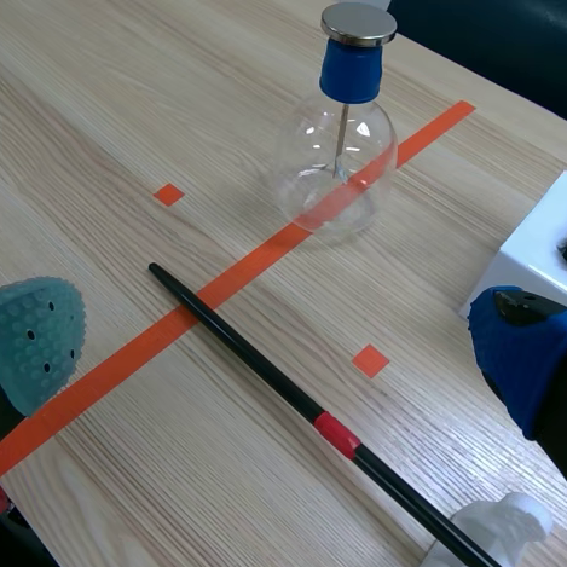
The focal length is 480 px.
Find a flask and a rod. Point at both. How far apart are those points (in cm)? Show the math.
Flask: pixel (334, 157), depth ~ 32.8 cm
Rod: pixel (472, 555), depth ~ 23.6 cm
Gap in the image plane ~ 23.5 cm
Depth gap = 32.8 - 23.6 = 9.2 cm
Total distance = sqrt(gap in the image plane**2 + depth gap**2) = sqrt(23.5**2 + 9.2**2) = 25.2 cm
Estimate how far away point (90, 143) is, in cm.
41.9
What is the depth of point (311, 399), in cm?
28.5
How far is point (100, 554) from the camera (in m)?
0.245
